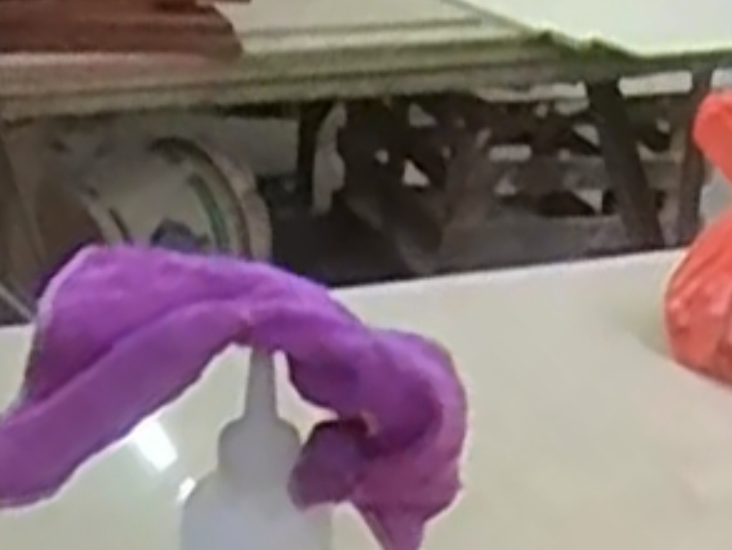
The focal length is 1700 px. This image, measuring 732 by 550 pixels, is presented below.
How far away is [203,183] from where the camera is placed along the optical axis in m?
2.448

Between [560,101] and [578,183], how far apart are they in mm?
310

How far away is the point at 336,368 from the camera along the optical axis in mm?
568

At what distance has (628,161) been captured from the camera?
2.377 metres

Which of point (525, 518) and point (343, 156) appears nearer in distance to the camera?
point (525, 518)

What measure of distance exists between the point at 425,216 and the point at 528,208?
0.214 meters

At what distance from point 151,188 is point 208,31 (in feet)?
2.969

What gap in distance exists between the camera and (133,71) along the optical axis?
5.071 ft

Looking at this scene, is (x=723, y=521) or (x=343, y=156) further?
(x=343, y=156)

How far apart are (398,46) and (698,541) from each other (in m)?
0.940

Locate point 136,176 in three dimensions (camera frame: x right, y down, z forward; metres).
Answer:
(-0.327, -0.141, 2.425)

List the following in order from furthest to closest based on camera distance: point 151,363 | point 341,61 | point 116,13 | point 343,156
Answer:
point 343,156
point 341,61
point 116,13
point 151,363

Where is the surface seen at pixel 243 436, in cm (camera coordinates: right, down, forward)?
(-4.3, 5.7, 60.7)

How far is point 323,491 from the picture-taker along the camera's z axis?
0.584m

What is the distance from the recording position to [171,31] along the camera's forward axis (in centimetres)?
149.8

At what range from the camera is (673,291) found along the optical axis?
0.959 metres

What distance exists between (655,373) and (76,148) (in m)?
1.781

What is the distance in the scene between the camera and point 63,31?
1.447 meters

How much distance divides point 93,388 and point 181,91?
1.077 m

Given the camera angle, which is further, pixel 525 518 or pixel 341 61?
pixel 341 61

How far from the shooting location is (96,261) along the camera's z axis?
0.596 m

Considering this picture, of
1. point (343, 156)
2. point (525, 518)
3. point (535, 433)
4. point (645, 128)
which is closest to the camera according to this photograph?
point (525, 518)

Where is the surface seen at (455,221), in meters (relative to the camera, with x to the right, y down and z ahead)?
(0.146, -0.087, 2.754)
